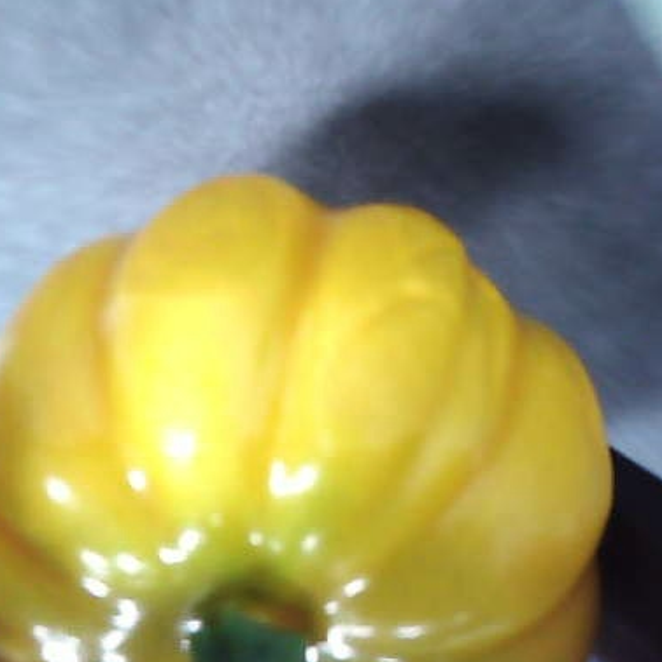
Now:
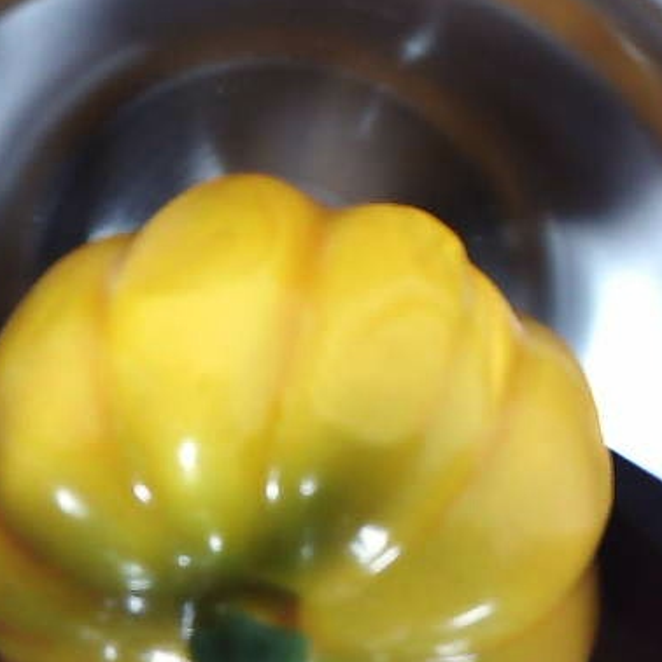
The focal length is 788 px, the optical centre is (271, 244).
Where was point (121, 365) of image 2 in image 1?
moved
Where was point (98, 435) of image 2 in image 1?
moved
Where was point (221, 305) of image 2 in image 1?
moved
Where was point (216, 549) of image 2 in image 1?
moved
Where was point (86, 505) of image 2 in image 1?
moved
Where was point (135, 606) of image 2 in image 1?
moved
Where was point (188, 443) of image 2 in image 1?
moved
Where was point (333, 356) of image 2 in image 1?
moved
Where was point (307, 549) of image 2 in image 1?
moved
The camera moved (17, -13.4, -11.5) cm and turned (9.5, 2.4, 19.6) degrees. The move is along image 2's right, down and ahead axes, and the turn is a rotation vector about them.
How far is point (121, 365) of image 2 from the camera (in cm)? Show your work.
Match in image 1: it moved, so can't triangulate
Depth by eye: about 7.7 cm
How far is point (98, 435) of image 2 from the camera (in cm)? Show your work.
Match in image 1: it moved, so can't triangulate
Depth by eye: about 7.5 cm
